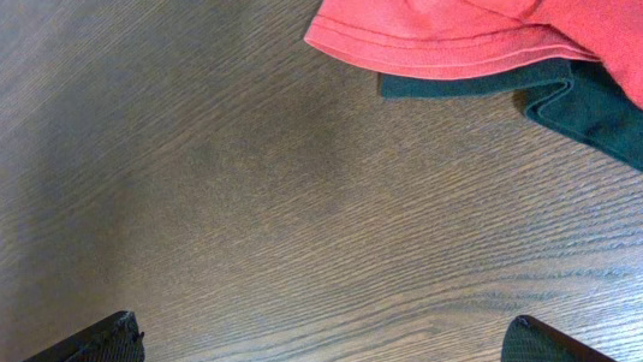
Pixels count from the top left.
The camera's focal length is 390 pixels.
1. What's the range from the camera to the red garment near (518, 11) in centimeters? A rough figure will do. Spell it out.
Nineteen centimetres
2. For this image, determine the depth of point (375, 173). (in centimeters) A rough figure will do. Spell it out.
Twenty-three centimetres
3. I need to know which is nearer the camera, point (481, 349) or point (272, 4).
Point (481, 349)
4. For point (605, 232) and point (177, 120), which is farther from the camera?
Point (177, 120)
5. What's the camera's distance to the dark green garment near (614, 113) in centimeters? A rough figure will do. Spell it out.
Eighteen centimetres
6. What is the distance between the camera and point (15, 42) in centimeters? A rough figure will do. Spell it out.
Thirty-five centimetres
